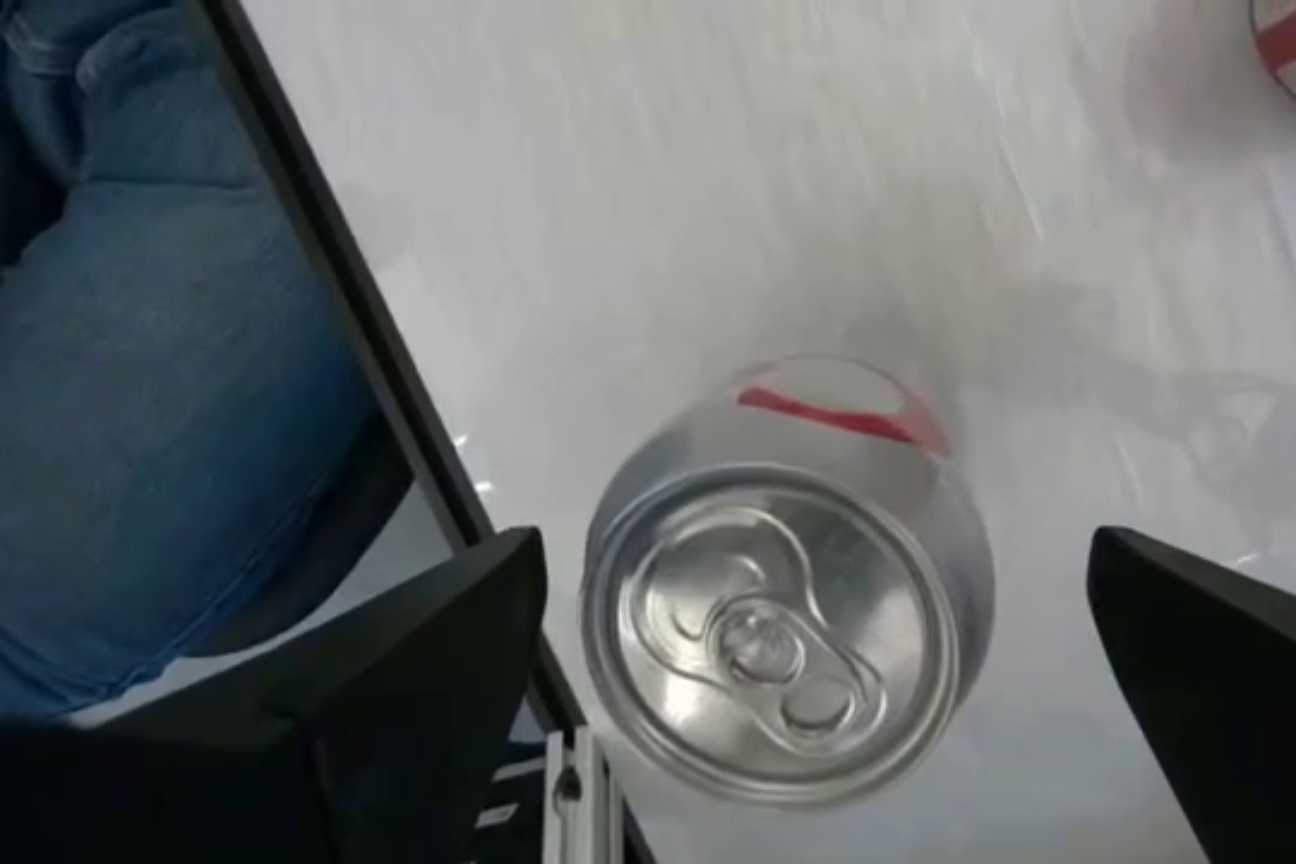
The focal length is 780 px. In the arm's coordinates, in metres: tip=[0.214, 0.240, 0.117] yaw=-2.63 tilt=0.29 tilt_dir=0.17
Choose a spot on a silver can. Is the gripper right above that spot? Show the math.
Silver can: at (788, 579)
Spot straight below the gripper: (829, 564)
Error right in the image ≈ -0.006 m
Error up in the image ≈ -0.002 m
Image right, in the arm's axes = (cos(yaw), sin(yaw)) = (cos(-2.63), sin(-2.63)) = (-0.872, -0.490)
Image up, in the arm's axes = (-sin(yaw), cos(yaw)) = (0.490, -0.872)
Move = error right · image right + error up · image up = -0.006 · (-0.872, -0.490) + (-0.002) · (0.490, -0.872) = (0.004, 0.005) m
Target = tip + move = (0.214, 0.240) + (0.004, 0.005) = (0.218, 0.245) m
Length of the move = √(0.004² + 0.005²) = 0.006 m
Lined up (within 0.02 m)? 0.006 < 0.02, so yes
